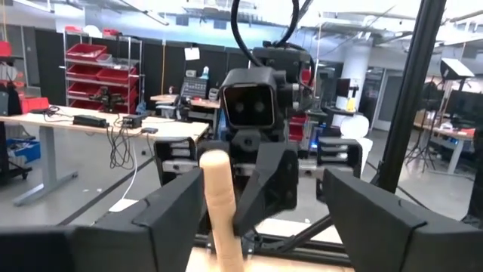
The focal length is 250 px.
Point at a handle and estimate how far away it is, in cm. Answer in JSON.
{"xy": [219, 204], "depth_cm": 13.9}
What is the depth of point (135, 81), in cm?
473.3
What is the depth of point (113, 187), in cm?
267.8
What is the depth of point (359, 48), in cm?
475.3
